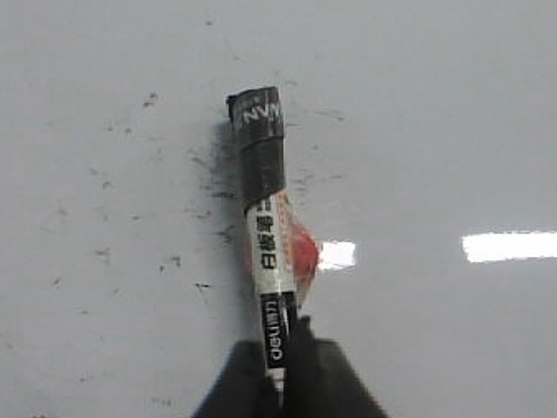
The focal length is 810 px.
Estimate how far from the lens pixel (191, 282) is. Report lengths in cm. 33.0 cm
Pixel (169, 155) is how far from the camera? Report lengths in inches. 13.2 in
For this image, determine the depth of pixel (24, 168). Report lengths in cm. 33.6 cm
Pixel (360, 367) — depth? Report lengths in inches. 12.9 in
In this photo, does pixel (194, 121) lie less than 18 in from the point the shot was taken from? yes
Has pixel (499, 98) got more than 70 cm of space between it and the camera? no
